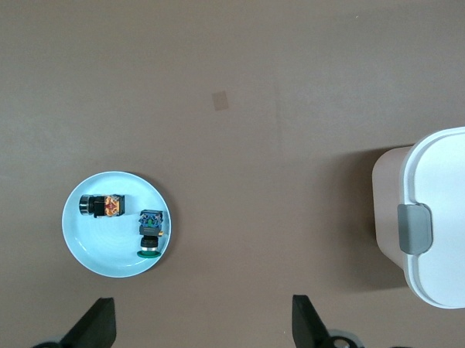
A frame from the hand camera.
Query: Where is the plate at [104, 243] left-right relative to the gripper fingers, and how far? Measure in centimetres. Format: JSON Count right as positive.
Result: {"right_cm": -20.4}
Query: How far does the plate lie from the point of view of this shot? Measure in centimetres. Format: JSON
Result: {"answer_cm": 52.9}
